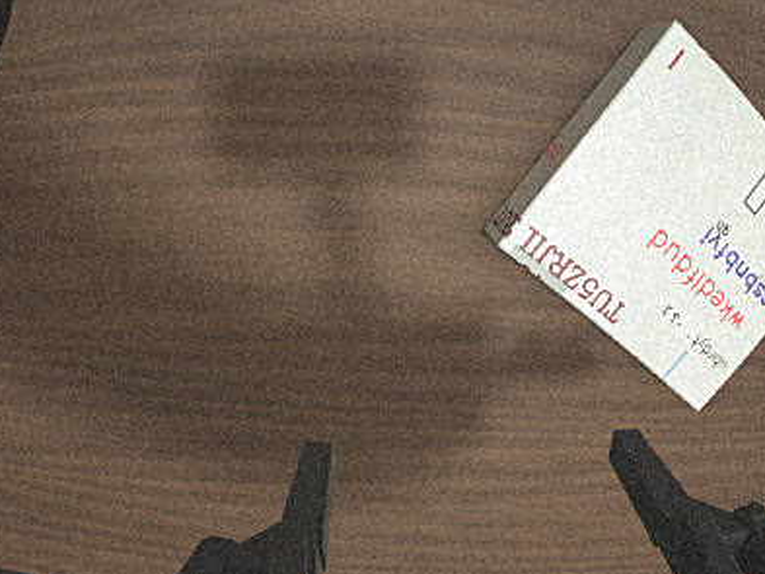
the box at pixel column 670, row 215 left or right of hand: right
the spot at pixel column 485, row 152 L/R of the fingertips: right
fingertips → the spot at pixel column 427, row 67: 12.7 centimetres
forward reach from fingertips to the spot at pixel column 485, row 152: 8.4 centimetres
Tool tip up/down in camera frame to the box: up
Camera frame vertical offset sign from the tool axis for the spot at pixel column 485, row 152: up
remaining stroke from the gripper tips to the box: 5.8 centimetres
